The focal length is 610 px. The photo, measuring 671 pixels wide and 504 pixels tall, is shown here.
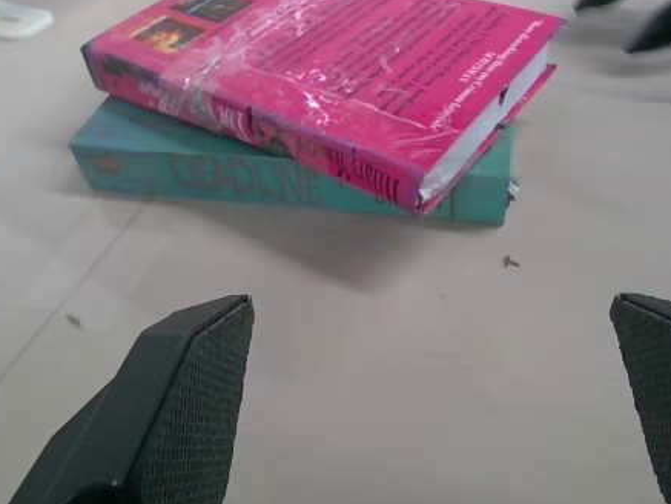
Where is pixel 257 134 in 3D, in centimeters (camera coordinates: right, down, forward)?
(-3.8, -5.8, 30.6)

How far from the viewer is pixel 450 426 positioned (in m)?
0.228

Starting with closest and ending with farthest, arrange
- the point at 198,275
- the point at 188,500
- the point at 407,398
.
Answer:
the point at 188,500 < the point at 407,398 < the point at 198,275

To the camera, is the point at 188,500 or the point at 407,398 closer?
the point at 188,500

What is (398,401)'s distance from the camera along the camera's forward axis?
23.8cm

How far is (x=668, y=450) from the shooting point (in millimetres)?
81

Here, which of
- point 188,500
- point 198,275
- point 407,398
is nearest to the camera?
point 188,500

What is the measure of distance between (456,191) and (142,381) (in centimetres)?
24.4

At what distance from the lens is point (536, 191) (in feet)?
1.057

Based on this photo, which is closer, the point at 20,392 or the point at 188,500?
the point at 188,500

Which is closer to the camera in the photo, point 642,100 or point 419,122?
point 419,122

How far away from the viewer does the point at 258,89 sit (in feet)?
1.004

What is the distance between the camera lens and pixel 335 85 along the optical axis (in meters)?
0.303

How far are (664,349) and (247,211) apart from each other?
0.269 metres

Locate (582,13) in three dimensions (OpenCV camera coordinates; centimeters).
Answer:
(18.5, -17.9, 44.8)

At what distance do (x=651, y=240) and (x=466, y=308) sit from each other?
10.2 centimetres

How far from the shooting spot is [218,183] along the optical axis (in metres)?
0.333

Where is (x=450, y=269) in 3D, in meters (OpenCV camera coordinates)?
(0.055, 0.009, 0.288)

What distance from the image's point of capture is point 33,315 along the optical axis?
11.47 inches

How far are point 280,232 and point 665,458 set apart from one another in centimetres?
25.1

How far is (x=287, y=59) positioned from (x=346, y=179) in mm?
86

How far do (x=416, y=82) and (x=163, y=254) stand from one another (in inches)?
6.04

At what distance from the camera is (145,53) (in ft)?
1.122
